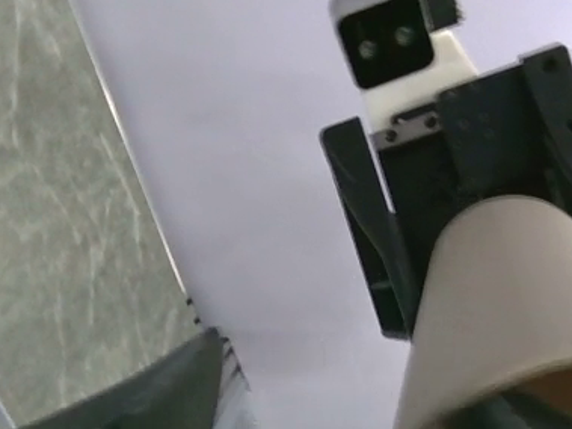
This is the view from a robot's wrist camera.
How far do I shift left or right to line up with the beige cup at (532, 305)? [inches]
For the beige cup at (532, 305): 1.7 in right.
